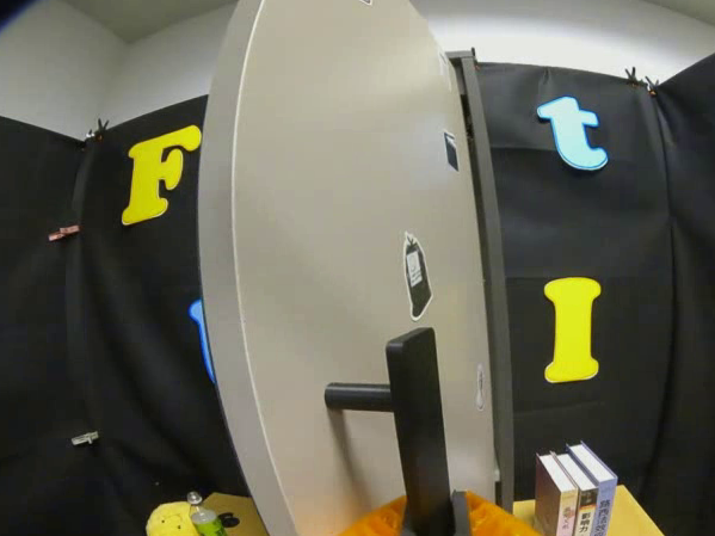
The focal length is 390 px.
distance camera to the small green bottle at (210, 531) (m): 0.541
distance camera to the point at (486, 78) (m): 0.910
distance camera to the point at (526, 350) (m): 0.823
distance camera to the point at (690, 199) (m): 0.747
